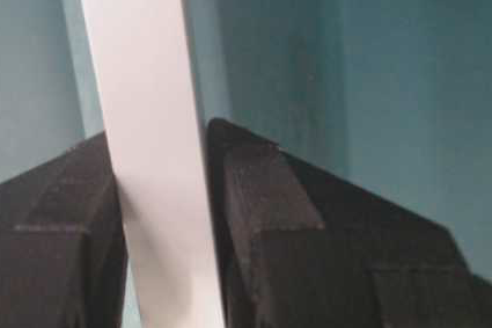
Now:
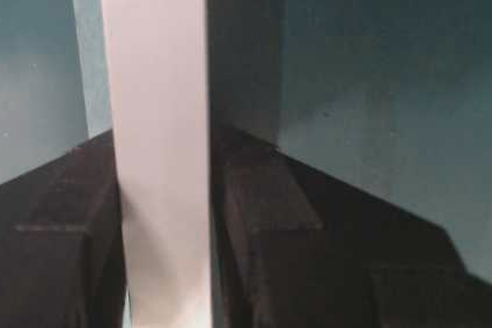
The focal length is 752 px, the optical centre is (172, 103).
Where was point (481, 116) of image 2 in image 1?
[377, 56]
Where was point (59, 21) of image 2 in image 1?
[51, 1]
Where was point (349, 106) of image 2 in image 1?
[274, 55]
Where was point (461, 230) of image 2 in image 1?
[379, 155]
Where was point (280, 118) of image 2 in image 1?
[224, 69]
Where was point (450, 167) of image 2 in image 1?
[361, 101]
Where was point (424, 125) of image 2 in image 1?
[335, 67]
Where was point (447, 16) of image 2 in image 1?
out of view
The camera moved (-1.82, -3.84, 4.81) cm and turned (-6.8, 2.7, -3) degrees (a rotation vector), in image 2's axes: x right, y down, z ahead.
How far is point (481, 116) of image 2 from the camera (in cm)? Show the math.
In image 1: (377, 56)
Lens distortion: small
Without the rotation = (377, 56) rotated by (6.8, -2.7, 3) degrees = (346, -24)
Shift in y = -24 - 116 = -140 px
Pixels from centre = -24 - 103 = -127 px
Depth = (focal length * move down - pixels from centre * move ahead) / shift = (752 * (-3.84) - (-127) * 4.81) / (-140) = (-2887.68 - (-610.87)) / (-140) = -2276.81 / (-140) = 16.3 cm
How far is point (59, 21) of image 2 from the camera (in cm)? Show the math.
In image 1: (51, 1)
Lens distortion: small
Without the rotation = (51, 1) rotated by (6.8, -2.7, 3) degrees = (19, -101)
Shift in y = -101 - 21 = -122 px
Pixels from centre = -101 - 103 = -204 px
Depth = (focal length * move down - pixels from centre * move ahead) / shift = (752 * (-3.84) - (-204) * 4.81) / (-122) = (-2887.68 - (-981.24)) / (-122) = -1906.44 / (-122) = 15.6 cm
